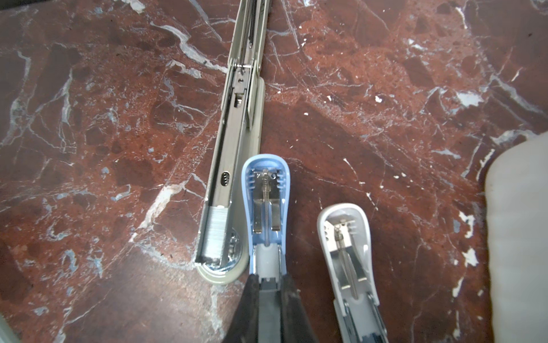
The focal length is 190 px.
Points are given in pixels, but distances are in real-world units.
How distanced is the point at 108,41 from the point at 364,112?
253 millimetres

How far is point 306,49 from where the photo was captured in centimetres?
18.4

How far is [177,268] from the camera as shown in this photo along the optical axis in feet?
0.440

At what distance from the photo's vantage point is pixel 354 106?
0.547 feet

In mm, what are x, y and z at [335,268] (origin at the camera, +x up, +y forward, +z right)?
(-53, 114, 41)

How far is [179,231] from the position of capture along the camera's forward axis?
141 mm

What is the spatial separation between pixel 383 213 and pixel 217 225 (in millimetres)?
118

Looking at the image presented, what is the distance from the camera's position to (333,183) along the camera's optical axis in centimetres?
14.9

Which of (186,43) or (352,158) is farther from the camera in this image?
(186,43)

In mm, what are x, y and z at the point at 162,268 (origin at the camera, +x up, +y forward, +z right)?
(-62, 134, -73)

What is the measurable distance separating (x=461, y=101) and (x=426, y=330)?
0.171 metres

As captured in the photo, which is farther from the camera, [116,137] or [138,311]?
[116,137]

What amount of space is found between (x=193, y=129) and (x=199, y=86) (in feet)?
0.132

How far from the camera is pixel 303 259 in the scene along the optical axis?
134 millimetres

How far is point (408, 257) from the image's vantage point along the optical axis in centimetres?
13.4

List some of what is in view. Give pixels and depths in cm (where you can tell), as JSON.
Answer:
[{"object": "opened beige stapler", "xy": [237, 119], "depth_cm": 13.5}, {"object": "white tray", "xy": [518, 237]}, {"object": "grey stapler", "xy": [347, 252], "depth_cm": 11.6}, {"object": "staple strip", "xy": [214, 232], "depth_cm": 11.2}, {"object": "blue stapler", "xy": [266, 207], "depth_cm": 11.9}]

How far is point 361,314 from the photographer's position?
11.2 centimetres

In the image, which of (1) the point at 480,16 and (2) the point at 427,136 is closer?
(2) the point at 427,136
